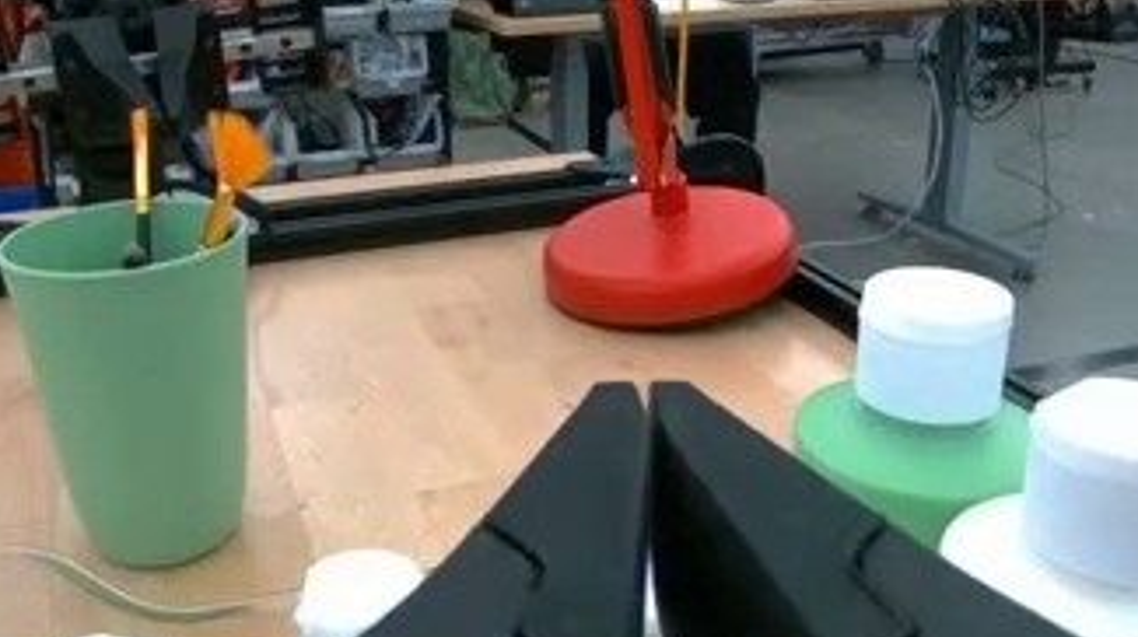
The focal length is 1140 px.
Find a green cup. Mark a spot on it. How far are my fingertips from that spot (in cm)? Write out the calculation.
Where the fingertips would meet: at (636, 431), depth ≈ 10.9 cm
Green cup: at (138, 334), depth ≈ 38.2 cm
Ahead = object depth - fingertip depth = 38.2 - 10.9 = 27.3 cm
Right of the fingertips ≈ -14.1 cm
Down from the fingertips ≈ 1.4 cm
Distance = √(ahead² + right² + down²) = √(27.3² + (-14.1)² + 1.4²) = 30.8 cm
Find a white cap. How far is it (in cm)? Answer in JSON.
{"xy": [1132, 453], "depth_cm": 16.0}
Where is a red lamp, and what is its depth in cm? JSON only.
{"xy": [674, 257], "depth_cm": 62.8}
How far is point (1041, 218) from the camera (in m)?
3.169
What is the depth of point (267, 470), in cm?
48.4
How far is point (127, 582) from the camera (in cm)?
41.2
